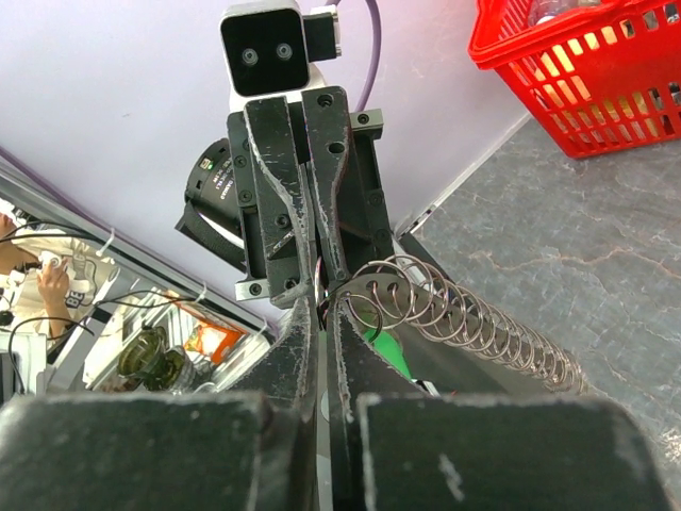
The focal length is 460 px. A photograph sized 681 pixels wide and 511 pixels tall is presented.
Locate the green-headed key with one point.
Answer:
(378, 345)

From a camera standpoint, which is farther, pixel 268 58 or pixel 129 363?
pixel 129 363

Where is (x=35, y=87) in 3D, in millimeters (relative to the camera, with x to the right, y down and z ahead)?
(-370, -203, 543)

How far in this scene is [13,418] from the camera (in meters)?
0.032

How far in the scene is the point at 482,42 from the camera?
1.708 ft

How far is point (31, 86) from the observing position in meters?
0.540

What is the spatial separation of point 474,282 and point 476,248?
0.057 metres

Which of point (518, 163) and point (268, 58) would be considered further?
point (518, 163)

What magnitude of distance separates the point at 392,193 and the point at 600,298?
1.277 ft

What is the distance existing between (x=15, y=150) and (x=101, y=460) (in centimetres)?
69.3

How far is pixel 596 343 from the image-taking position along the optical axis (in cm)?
50.7

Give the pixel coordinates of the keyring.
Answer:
(455,320)

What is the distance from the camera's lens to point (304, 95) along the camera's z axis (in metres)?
0.213

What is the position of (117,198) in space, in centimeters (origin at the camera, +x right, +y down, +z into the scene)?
(-32.2, -8.2, 65.2)

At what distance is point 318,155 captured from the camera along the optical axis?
192 mm

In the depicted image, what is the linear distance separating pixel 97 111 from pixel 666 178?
70.8 centimetres

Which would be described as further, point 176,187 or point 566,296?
point 176,187

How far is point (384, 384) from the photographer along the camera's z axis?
0.081 meters

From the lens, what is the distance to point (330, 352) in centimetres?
9.9
